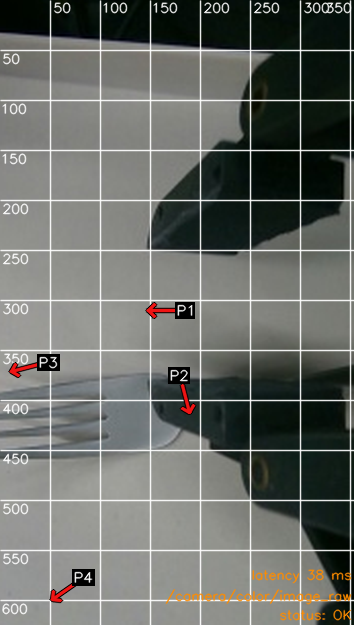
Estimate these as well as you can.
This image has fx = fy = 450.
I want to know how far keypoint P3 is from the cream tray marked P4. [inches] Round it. 3
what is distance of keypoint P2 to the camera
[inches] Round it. 3
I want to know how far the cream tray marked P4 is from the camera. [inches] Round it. 5
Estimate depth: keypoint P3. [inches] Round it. 6
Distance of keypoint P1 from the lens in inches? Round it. 6
